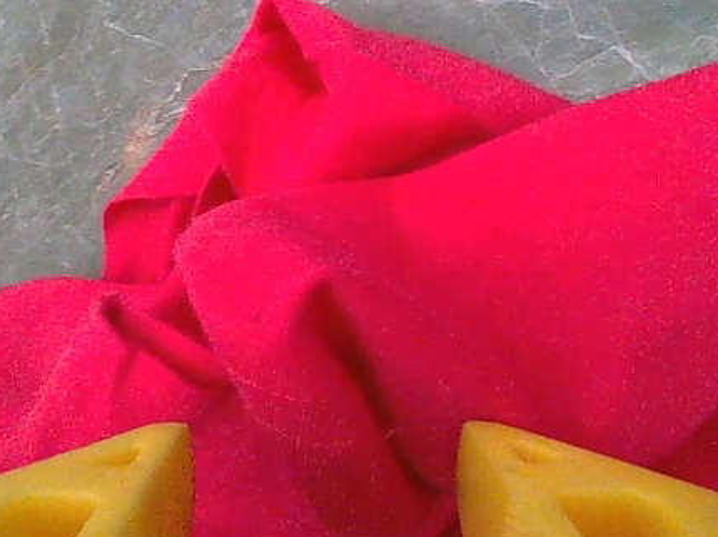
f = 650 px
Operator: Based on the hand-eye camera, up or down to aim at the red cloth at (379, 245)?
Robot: up
